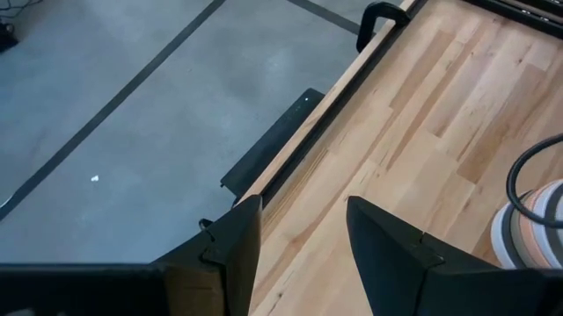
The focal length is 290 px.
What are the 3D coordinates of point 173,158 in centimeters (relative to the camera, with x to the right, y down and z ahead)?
(-58.6, -1.2, 151.8)

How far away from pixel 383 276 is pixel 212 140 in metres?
1.520

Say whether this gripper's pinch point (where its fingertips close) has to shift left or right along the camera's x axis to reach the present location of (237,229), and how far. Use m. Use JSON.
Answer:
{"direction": "left", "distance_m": 0.022}

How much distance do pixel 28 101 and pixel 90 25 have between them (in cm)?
63.4

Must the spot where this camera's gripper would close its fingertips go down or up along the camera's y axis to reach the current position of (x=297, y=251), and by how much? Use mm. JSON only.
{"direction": "down", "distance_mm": 138}

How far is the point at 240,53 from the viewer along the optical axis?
1.718 m

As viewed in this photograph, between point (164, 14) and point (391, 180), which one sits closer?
point (391, 180)

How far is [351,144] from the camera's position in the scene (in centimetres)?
54.9

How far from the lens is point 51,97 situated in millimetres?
1730

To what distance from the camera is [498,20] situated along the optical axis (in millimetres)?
614

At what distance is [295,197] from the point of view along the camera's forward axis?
52.4 cm

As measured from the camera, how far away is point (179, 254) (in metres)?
0.063

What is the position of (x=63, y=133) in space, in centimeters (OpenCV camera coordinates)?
(-127.3, -15.5, 163.2)

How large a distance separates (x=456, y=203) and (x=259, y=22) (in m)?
1.673

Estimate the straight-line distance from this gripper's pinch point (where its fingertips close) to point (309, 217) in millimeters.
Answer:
410

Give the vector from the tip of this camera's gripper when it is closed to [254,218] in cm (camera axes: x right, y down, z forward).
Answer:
(-1.9, -0.2, -2.4)

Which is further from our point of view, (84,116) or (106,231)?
(84,116)

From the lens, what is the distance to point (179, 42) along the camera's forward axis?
1791 mm

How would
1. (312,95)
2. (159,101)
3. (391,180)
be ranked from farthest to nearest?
1. (159,101)
2. (312,95)
3. (391,180)

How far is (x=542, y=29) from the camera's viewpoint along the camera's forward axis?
23.38 inches

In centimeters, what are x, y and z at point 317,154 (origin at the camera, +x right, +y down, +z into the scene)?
(6.4, -1.3, 54.9)

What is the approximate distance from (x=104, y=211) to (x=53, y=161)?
0.470 meters

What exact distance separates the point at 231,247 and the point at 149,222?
1522mm

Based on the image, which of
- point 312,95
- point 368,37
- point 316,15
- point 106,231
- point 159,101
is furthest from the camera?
point 316,15

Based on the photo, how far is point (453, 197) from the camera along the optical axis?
49.8 cm

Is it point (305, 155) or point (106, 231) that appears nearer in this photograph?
point (305, 155)

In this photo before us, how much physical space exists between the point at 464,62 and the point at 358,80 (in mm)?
225
